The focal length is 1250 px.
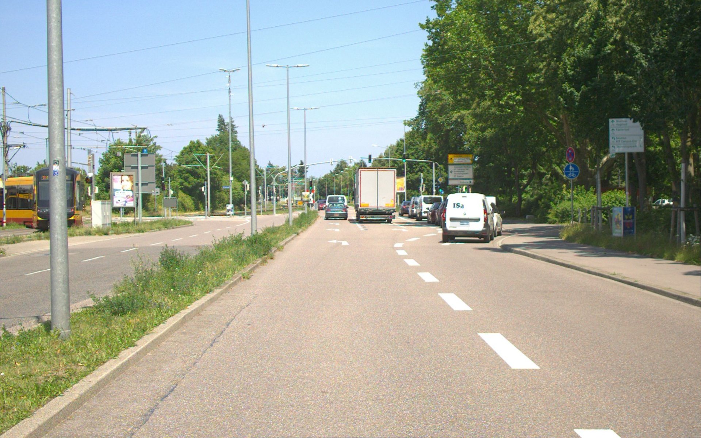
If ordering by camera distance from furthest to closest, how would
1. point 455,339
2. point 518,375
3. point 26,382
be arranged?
point 455,339
point 518,375
point 26,382

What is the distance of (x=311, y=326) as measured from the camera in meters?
15.2

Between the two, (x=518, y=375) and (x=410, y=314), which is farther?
(x=410, y=314)

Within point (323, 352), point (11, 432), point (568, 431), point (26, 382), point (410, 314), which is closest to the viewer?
point (11, 432)

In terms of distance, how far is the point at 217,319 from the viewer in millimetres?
15935

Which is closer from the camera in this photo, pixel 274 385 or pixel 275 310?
pixel 274 385

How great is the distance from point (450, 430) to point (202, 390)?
2464 millimetres

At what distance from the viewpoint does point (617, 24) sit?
40301 mm

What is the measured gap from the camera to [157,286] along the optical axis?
746 inches

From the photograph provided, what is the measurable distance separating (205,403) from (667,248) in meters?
24.1

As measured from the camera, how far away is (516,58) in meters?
71.3

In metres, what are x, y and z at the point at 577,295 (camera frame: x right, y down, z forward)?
(3.72, 1.30, 20.36)

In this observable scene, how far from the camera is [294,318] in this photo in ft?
53.1

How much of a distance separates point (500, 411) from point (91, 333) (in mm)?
5804

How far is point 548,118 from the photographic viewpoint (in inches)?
2971

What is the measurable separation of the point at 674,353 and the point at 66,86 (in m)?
6.67

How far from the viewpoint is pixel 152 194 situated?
75.7m

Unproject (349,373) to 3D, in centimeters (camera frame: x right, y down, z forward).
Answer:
(2, 140, 1113)

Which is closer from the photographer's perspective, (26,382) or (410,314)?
(26,382)

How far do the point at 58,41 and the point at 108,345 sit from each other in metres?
2.93

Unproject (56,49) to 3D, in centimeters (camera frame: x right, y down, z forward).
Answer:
(-278, -156, 1191)

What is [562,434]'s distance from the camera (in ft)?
27.5

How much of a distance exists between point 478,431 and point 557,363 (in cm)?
379
